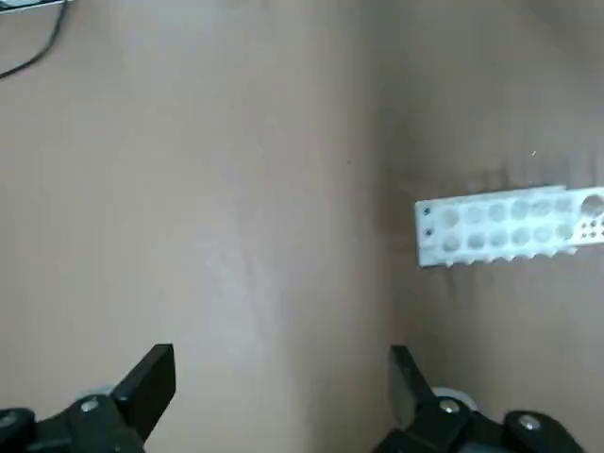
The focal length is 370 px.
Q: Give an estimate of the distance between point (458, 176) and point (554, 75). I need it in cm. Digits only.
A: 19.4
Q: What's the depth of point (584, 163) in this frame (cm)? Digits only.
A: 54.3
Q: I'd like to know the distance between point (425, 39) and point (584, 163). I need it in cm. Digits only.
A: 30.3
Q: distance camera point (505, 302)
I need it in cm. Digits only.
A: 57.8
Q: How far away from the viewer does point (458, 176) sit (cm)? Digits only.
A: 55.2
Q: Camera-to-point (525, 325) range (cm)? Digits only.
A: 58.1
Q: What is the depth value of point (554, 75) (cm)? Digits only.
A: 52.6
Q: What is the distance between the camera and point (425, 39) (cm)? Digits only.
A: 52.6
